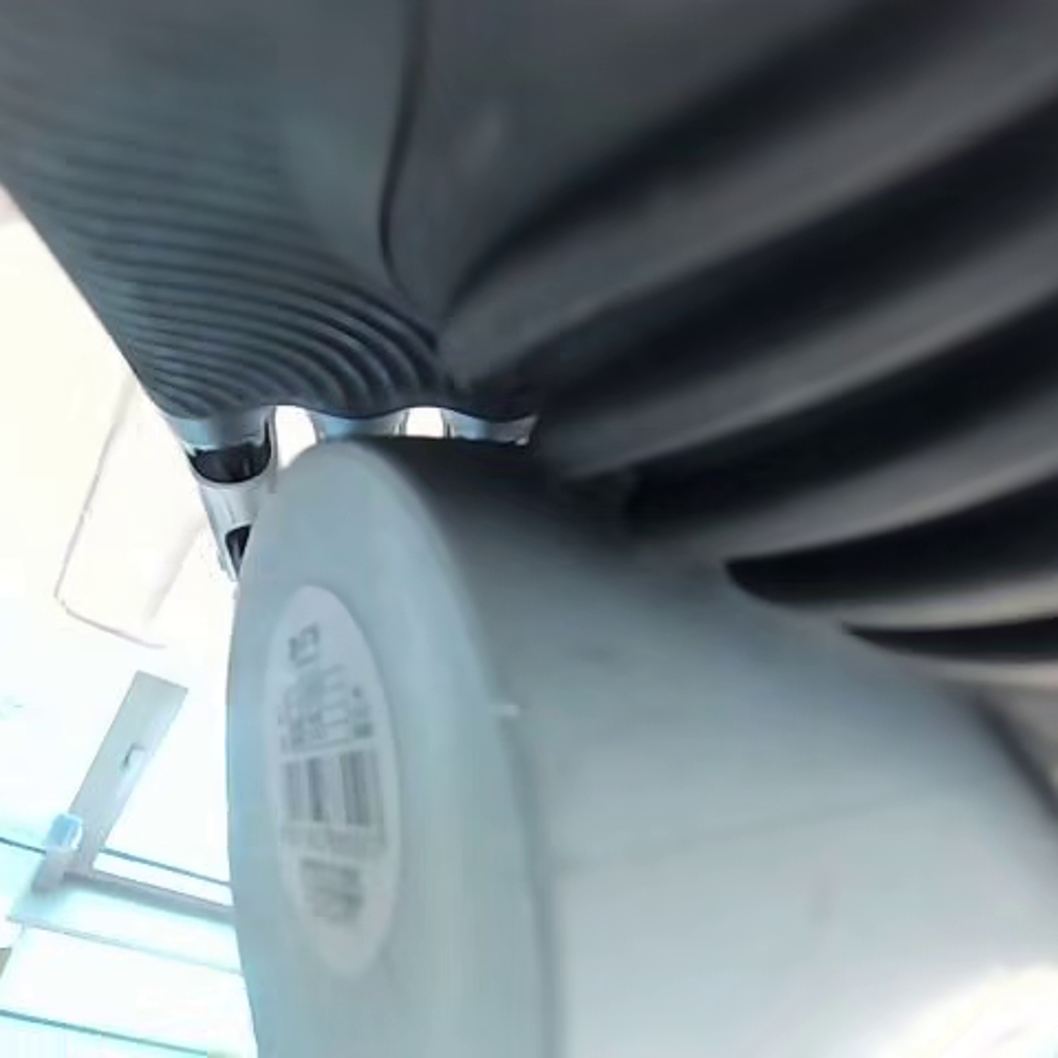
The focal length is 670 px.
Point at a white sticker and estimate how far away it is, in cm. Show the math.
Location: (333, 772)
Endpoints: (314, 586), (353, 972)
Apparent span = √((353 − 314)² + (972 − 586)²) = 388 px
True span ≈ 4.5 cm
Depth = focal length × true span / apparent span = 670 × 4.5 / 388 = 7.8 cm
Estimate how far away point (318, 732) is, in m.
0.08
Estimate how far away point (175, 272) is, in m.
0.07
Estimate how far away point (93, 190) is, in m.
0.06
